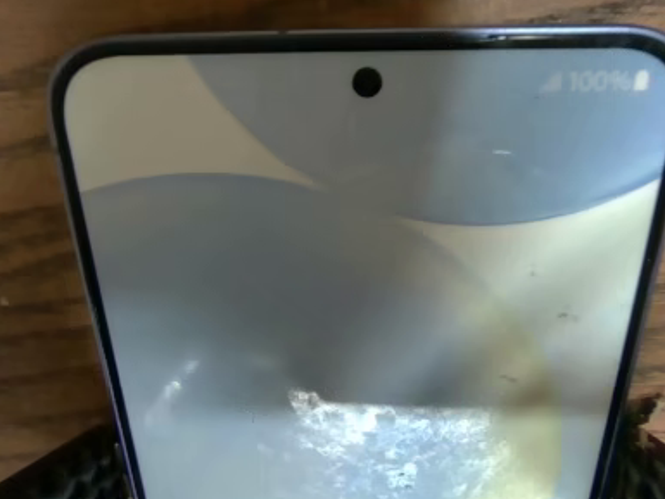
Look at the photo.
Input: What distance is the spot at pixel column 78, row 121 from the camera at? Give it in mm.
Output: Roughly 66 millimetres.
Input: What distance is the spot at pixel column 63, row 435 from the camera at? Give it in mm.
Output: Roughly 96 millimetres.
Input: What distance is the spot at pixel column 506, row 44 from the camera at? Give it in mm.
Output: Roughly 62 millimetres.
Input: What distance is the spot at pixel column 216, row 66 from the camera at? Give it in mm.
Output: Roughly 63 millimetres.
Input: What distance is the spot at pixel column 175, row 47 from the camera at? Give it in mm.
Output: Roughly 63 millimetres.
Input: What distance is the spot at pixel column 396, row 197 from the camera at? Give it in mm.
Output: Roughly 69 millimetres.
